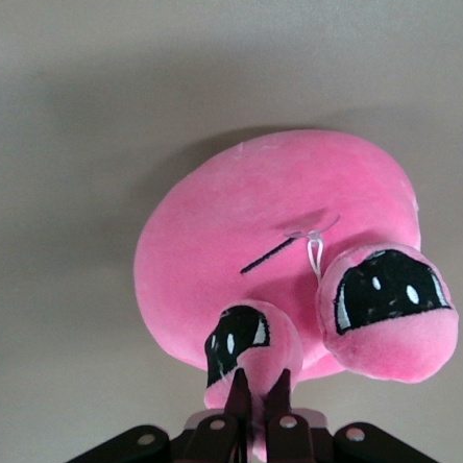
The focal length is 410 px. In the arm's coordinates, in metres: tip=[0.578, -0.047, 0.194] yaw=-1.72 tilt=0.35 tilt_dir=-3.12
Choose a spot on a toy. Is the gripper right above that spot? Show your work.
Toy: at (281, 262)
Going straight down, the gripper lands at: (258, 210)
Error right in the image ~ 0.012 m
Error up in the image ~ 0.024 m (measured in the arm's xy plane; from this camera angle, the point appears below the landing spot)
Image right, in the arm's axes = (cos(yaw), sin(yaw)) = (cos(-1.72), sin(-1.72)) = (-0.149, -0.989)
Image up, in the arm's axes = (-sin(yaw), cos(yaw)) = (0.989, -0.149)
Move = error right * image right + error up * image up = 0.012 * (-0.149, -0.989) + 0.024 * (0.989, -0.149) = (0.022, -0.015) m
New position = tip + move = (0.578, -0.047) + (0.022, -0.015) = (0.600, -0.062) m
Distance to move = sqrt(0.022**2 + (-0.015)**2) = 0.027 m
Lined up (within 0.02 m)? 0.027 >= 0.02, so no
